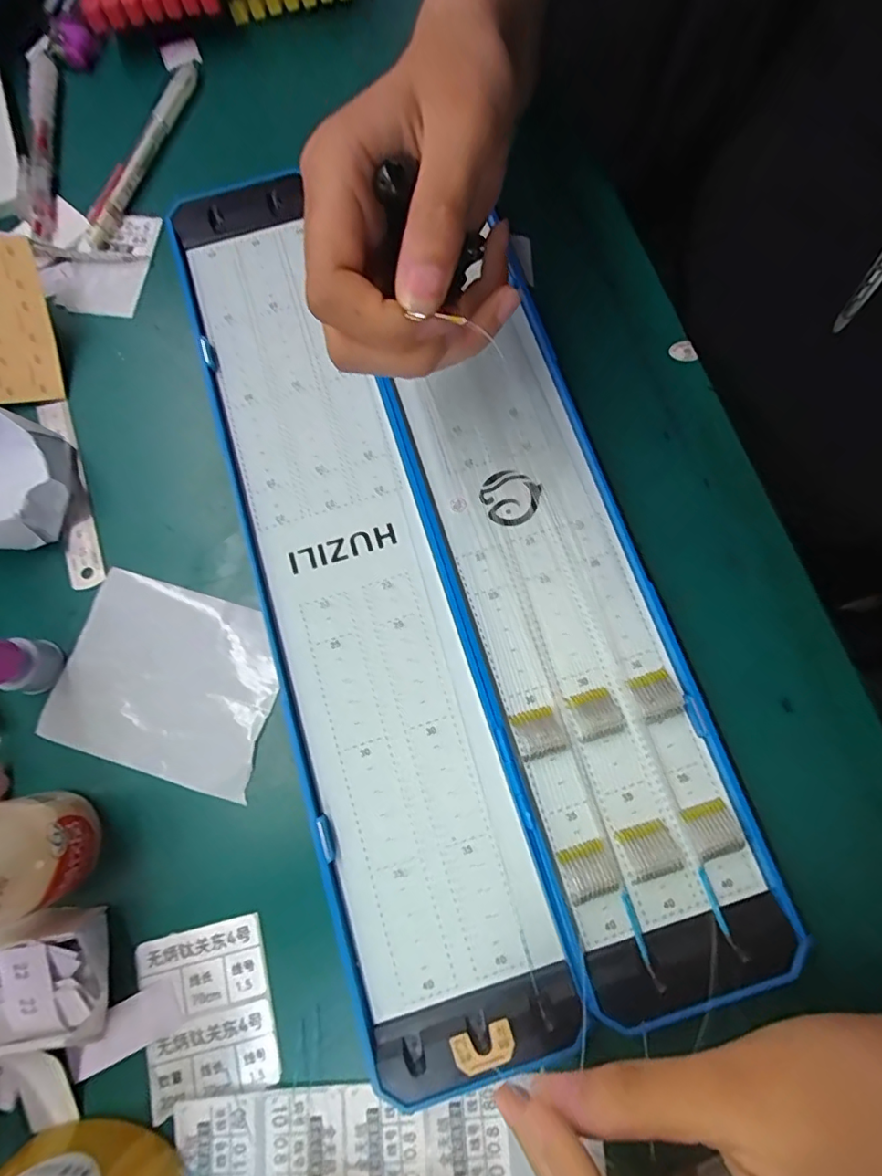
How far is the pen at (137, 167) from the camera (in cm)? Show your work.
Edges: (195, 60), (88, 251)
Real size parallel to the image plane ≈ 12.8 cm
Apparent size = √((195 - 88)² + (251 - 60)²) = 219 px
Focal length ≈ 530 px
Distance from the camera = focal length · real size / apparent size = 530 · 12.8 / 219 = 31.0 cm
